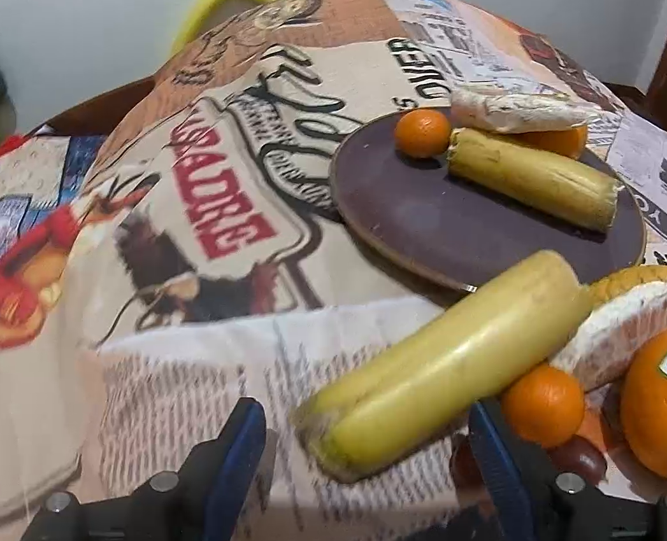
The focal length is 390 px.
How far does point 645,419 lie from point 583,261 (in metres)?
0.10

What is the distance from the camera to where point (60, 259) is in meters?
0.21

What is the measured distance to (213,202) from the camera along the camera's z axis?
218mm

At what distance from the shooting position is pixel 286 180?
0.24 metres

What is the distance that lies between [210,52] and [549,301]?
0.50 metres

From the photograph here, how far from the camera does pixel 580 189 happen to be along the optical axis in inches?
7.06

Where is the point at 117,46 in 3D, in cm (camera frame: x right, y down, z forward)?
(-74.3, -77.0, 101.9)

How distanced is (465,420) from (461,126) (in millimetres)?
177

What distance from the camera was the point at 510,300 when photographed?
0.386ft

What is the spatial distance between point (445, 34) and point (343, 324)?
0.45 metres

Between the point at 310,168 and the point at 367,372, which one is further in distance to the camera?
the point at 310,168

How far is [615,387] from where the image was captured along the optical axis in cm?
14.0

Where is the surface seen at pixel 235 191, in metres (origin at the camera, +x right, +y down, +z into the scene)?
(-0.059, -0.048, 0.228)

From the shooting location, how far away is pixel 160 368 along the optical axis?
5.73 inches

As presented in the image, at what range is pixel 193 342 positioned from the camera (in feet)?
0.50

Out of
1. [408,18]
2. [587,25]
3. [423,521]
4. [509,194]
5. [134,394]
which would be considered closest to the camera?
[423,521]

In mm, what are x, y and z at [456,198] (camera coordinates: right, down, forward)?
(71, -43, 220)

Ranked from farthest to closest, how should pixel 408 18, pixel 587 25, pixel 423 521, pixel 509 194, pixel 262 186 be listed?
pixel 587 25 > pixel 408 18 > pixel 262 186 > pixel 509 194 > pixel 423 521

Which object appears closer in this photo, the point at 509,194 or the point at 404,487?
the point at 404,487

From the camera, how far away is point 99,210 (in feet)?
0.73

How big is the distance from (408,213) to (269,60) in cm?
24.5

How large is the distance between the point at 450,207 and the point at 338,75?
0.21 m

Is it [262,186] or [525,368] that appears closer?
[525,368]
